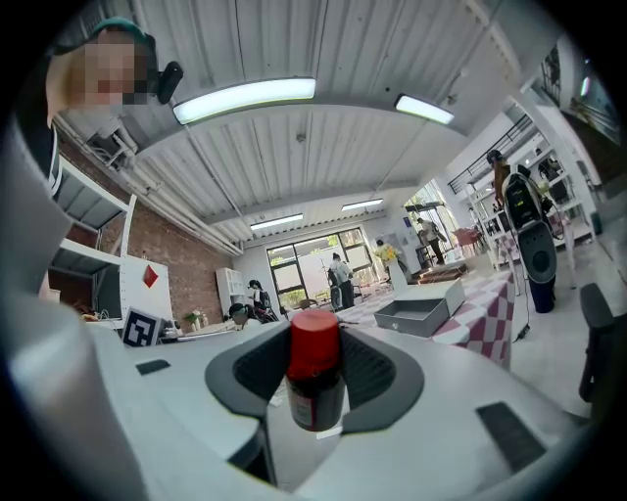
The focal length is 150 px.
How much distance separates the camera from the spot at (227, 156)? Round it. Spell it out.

one hundred seventy-three centimetres

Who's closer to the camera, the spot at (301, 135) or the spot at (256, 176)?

the spot at (301, 135)

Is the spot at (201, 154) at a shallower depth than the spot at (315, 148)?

yes

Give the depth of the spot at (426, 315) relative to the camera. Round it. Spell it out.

forty-three centimetres

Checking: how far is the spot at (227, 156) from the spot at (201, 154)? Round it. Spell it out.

forty-four centimetres

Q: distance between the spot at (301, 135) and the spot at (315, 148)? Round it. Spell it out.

thirty-six centimetres

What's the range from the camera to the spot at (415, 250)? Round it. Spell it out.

four hundred ninety centimetres

